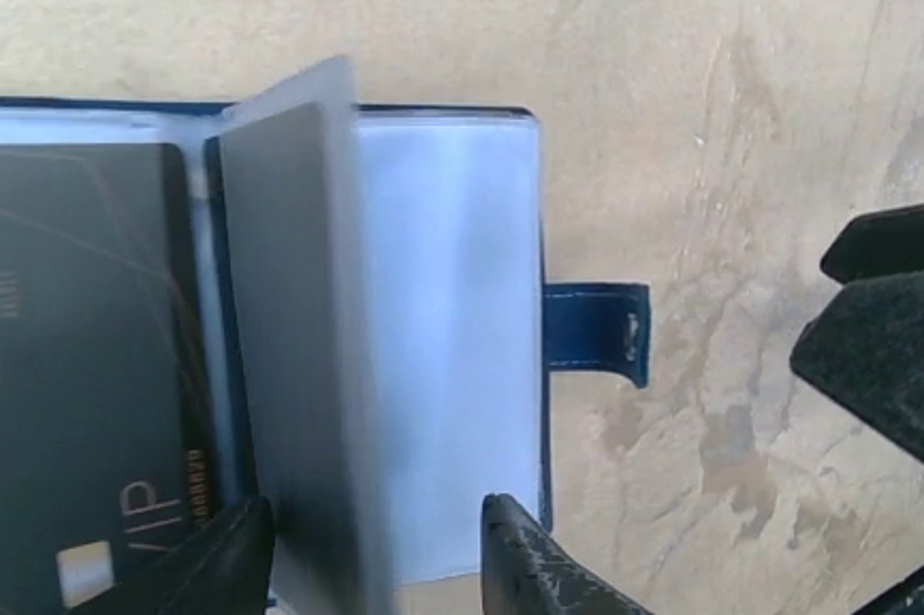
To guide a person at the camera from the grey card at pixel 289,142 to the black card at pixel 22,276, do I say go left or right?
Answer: Left
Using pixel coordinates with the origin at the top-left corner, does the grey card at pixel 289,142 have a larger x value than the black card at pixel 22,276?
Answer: Yes
